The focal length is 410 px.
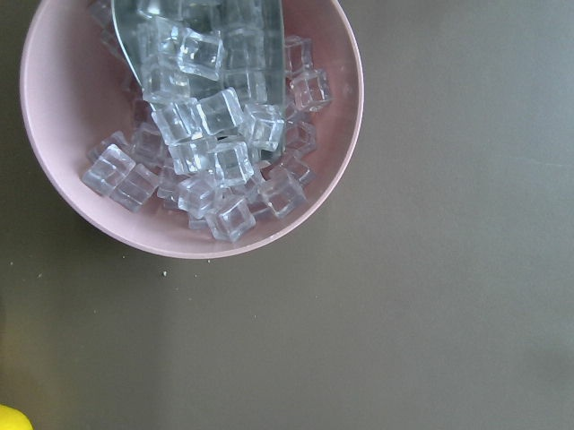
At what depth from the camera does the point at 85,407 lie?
34.2 centimetres

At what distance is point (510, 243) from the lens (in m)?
0.369

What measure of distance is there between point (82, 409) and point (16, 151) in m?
0.217

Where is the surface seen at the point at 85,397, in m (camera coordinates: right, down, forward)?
(-0.167, 0.152, 0.342)

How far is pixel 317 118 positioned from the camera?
12.00 inches

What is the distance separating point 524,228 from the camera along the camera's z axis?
369 mm

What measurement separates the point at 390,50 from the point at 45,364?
0.385 m

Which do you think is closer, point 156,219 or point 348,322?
point 156,219

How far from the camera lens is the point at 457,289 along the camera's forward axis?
367 mm

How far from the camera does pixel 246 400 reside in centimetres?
35.5

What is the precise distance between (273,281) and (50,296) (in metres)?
0.181

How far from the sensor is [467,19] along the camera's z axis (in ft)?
1.153

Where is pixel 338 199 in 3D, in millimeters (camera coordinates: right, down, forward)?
(43, -12, 352)

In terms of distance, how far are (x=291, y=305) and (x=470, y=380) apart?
0.178 m

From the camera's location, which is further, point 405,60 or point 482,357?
point 482,357

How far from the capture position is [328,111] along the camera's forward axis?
29.6 centimetres

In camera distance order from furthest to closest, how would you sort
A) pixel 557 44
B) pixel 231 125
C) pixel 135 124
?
1. pixel 557 44
2. pixel 135 124
3. pixel 231 125

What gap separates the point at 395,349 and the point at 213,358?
158 millimetres

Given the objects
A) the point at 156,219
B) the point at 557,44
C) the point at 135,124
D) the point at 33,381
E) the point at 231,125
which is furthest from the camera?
the point at 557,44

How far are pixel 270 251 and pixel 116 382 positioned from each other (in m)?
0.167

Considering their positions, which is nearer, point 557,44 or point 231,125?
point 231,125

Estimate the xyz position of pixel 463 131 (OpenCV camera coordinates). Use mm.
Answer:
(151, -71, 357)

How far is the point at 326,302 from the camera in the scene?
0.357 meters
